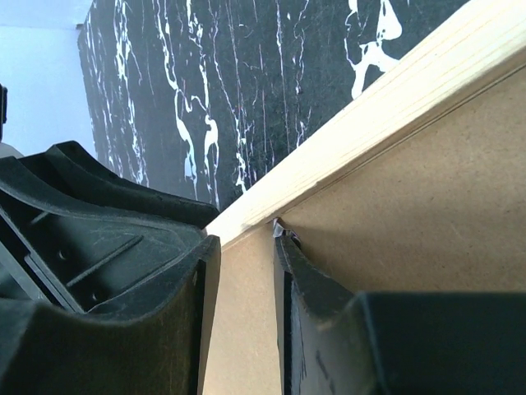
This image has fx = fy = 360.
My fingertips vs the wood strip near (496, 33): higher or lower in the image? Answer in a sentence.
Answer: In the image, the fingertips appear lower than the wood strip near (496, 33).
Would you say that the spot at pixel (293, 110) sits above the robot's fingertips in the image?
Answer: Yes.
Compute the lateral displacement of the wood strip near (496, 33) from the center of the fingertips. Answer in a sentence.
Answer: Relative to the jaws, the side-to-side position of the wood strip near (496, 33) is 53 mm right.
